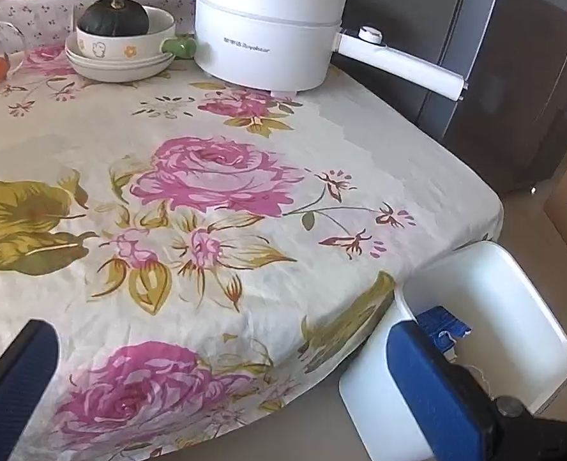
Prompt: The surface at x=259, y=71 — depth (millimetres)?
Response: 507

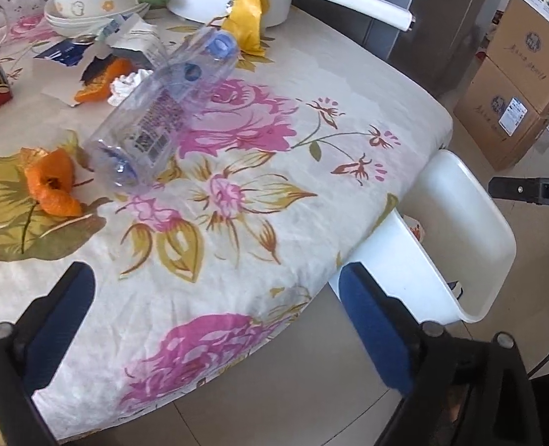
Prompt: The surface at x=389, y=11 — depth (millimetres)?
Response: 383

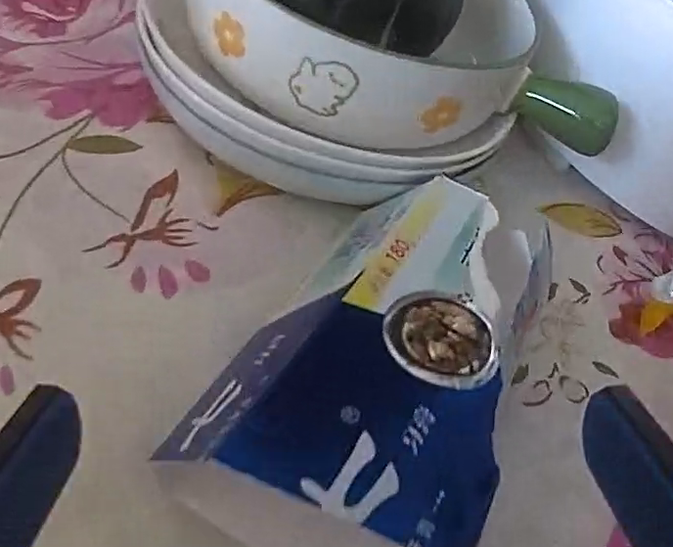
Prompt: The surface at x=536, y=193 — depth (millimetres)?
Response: 288

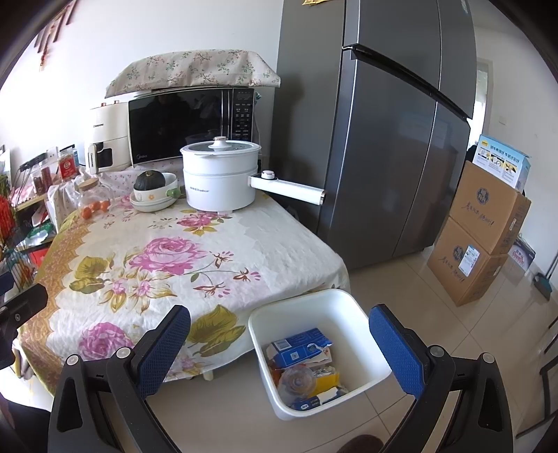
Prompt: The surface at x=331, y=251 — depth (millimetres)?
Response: 475

